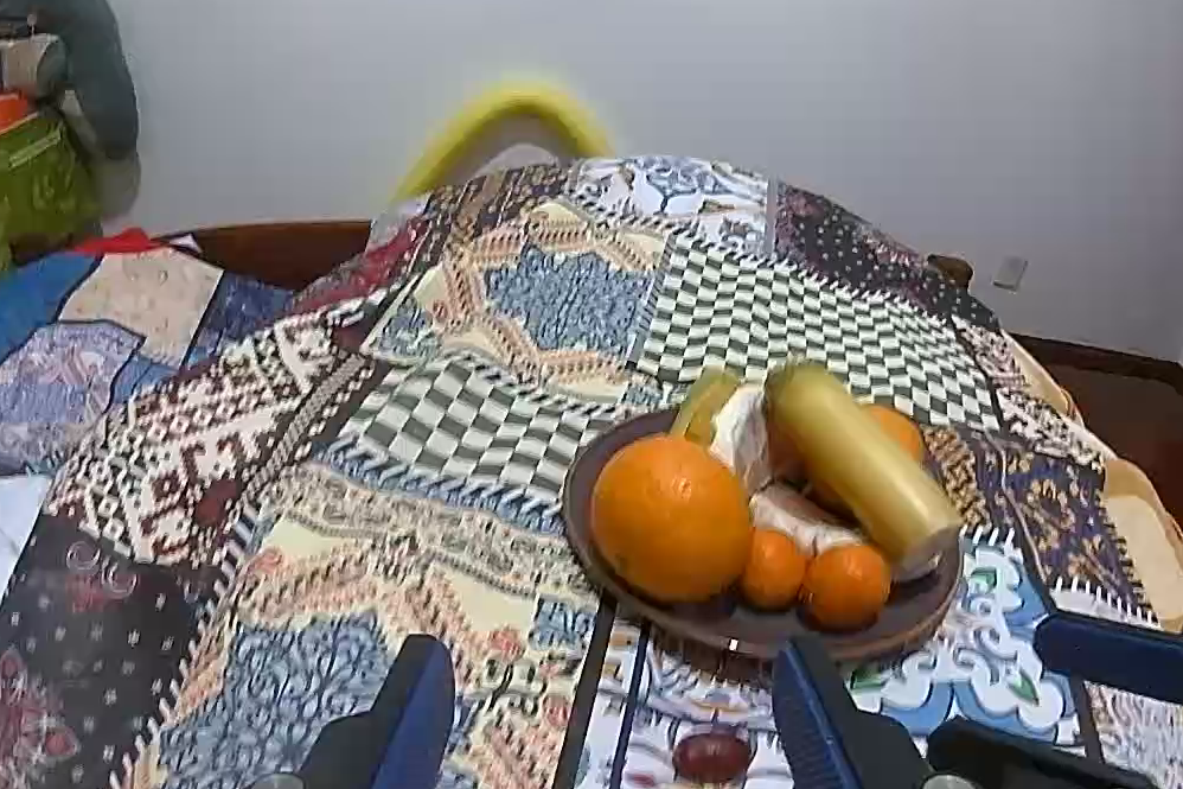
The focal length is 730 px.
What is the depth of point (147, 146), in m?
1.252
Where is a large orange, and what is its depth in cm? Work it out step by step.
Pixel: (671, 522)
Edges: (605, 468), (740, 575)
Apparent span = sqrt((740 - 605)^2 + (575 - 468)^2) = 172 px
Actual span ≈ 6.7 cm
Depth = focal length * actual span / apparent span = 730 * 6.7 / 172 = 28.4 cm
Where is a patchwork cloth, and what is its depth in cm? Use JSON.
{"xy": [349, 479], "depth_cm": 32.5}
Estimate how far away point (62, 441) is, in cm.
56.0
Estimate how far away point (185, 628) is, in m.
0.270
